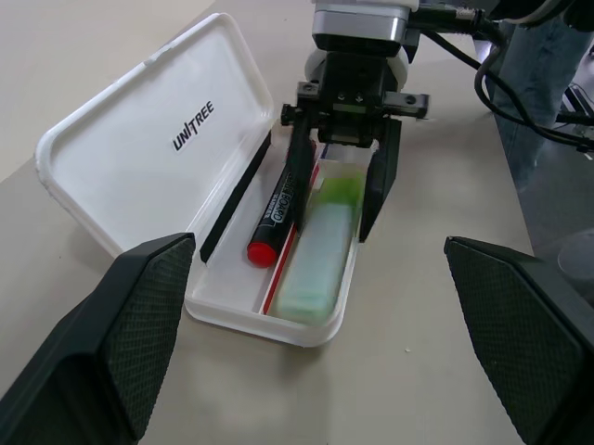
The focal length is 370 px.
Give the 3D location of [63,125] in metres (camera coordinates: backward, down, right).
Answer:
(-0.157, -0.043, -0.101)

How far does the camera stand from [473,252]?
0.288 ft

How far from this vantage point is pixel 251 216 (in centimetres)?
25.3

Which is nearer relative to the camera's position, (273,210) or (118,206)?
(118,206)

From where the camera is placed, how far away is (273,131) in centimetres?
32.5

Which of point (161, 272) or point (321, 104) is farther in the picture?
point (321, 104)

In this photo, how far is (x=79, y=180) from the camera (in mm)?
163

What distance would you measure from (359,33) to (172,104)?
0.367ft

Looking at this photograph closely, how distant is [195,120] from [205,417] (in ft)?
0.555

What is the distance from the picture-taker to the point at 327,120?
22.1 cm

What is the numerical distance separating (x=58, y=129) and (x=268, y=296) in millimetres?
127

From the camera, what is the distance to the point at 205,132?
240 mm

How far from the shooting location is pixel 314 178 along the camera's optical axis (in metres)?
0.251

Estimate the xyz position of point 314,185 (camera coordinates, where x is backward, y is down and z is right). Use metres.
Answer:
(-0.245, -0.025, 0.012)

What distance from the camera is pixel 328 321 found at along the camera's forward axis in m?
0.182

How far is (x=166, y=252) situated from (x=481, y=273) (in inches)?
2.84

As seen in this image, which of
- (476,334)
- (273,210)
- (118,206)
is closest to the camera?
(476,334)

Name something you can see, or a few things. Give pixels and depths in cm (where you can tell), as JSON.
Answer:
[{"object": "pencil case", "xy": [139, 158]}, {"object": "red marker", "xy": [278, 209], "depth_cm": 23.1}]
